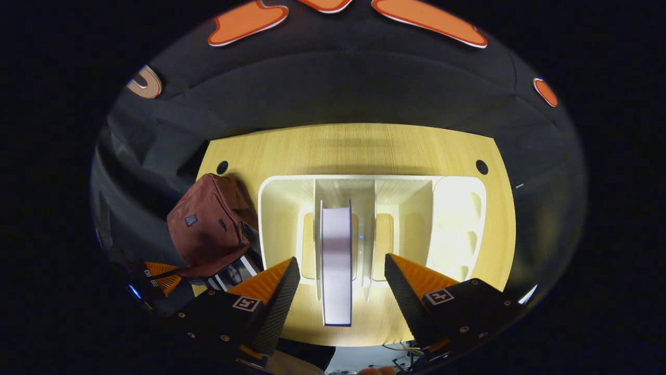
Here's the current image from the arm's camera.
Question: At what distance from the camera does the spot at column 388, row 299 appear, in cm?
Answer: 32.1 centimeters.

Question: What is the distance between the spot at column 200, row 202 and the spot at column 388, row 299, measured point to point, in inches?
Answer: 21.7 inches.

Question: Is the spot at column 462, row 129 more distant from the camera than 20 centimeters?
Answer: Yes.

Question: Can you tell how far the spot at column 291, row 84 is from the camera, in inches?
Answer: 10.4 inches.

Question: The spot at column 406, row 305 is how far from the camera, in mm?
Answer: 77 millimeters.

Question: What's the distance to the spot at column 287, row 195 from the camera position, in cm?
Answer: 29.5 centimeters.

